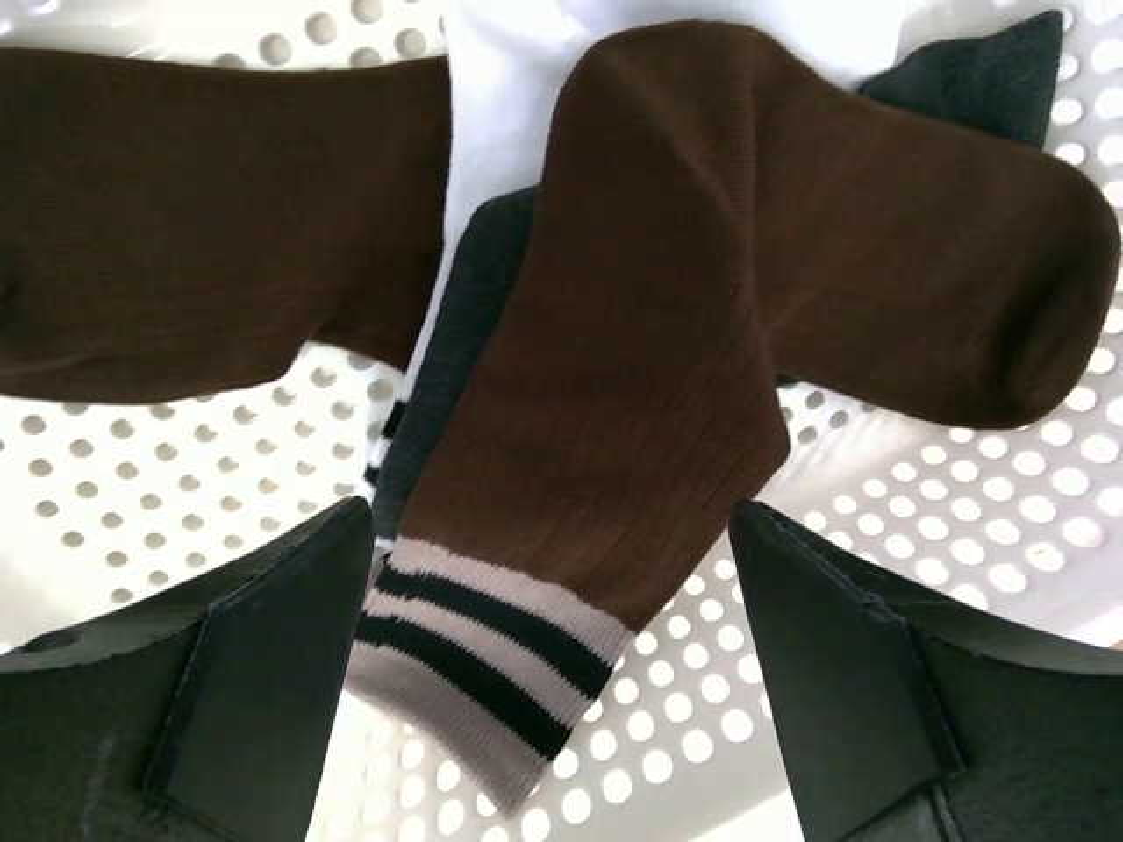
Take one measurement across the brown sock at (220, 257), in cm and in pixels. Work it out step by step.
Real size ≈ 7.5 cm
Opposite edges: (217, 390), (226, 71)
Size in pixels = √((226 - 217)² + (390 - 71)²) = 319 px
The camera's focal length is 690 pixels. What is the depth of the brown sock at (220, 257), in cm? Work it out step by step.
Depth = focal length × real size / size in pixels = 690 × 7.5 / 319 = 16.2 cm
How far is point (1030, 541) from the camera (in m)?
0.185
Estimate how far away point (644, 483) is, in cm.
17.4
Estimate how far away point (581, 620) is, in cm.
18.7
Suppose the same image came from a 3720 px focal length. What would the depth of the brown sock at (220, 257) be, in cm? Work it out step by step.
Depth = focal length × real size / size in pixels = 3720 × 7.5 / 319 = 87.5 cm
